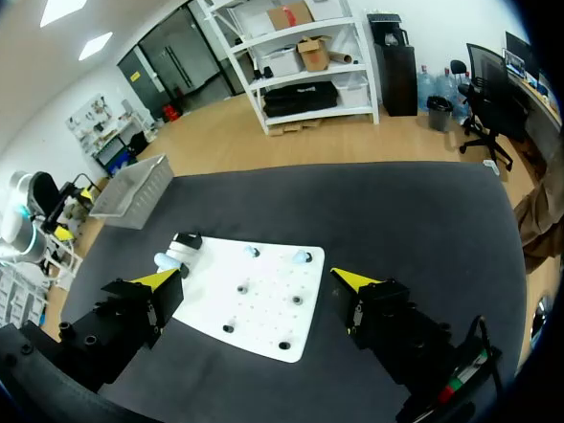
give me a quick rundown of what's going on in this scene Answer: two black grippers with yellow tips reach over a dark table, with a white board holding small pegs between them. behind the table is a bright room with a wooden-looking floor, white shelves stacked with boxes, and an office chair by a desk.
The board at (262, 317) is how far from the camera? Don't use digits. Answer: Twenty-four centimetres.
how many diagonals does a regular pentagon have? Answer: a regular pentagon has five diagonals.
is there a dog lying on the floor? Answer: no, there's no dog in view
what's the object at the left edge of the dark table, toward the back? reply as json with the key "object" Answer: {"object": "light grey plastic basket"}
